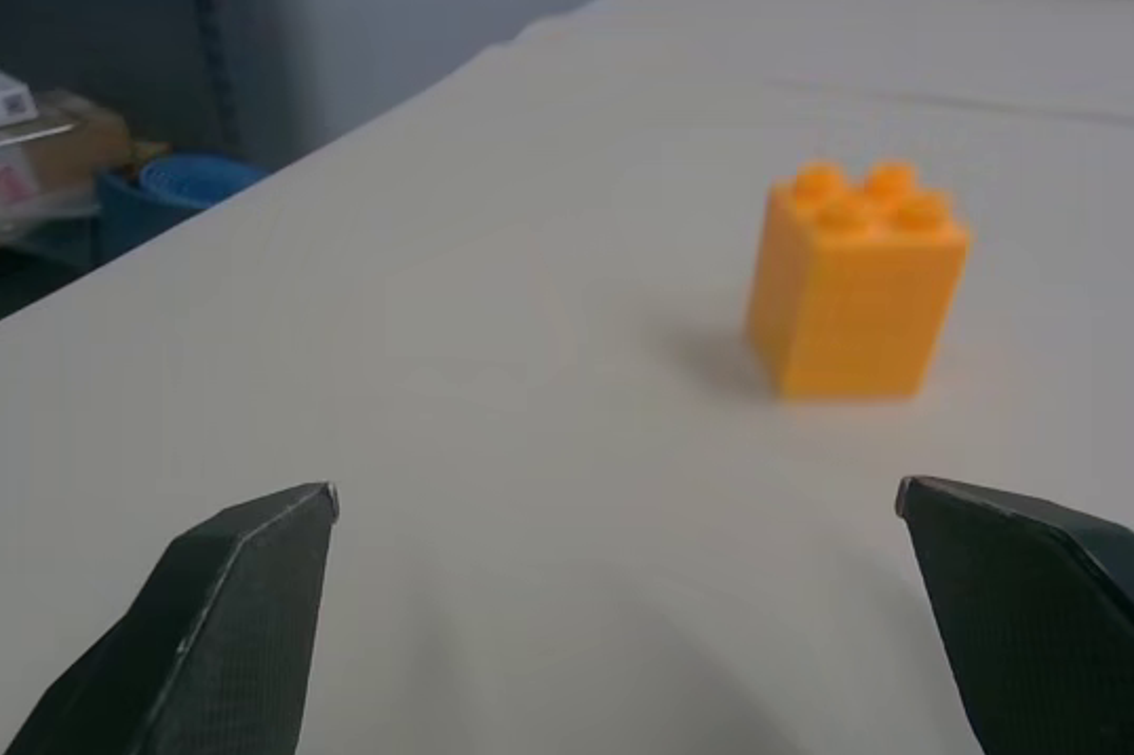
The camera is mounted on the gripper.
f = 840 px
The orange-yellow cube: how wide (cm)?
Answer:
4.3 cm
The orange-yellow cube — depth (cm)?
Answer:
16.9 cm
